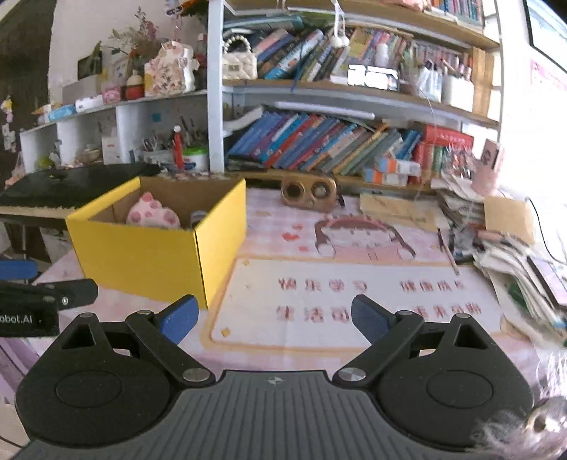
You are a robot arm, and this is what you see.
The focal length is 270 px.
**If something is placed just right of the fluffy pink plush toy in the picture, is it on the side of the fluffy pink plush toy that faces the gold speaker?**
Yes.

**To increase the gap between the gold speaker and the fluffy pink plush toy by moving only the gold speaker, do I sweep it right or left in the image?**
Right.

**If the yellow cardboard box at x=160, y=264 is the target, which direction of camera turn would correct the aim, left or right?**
Left.

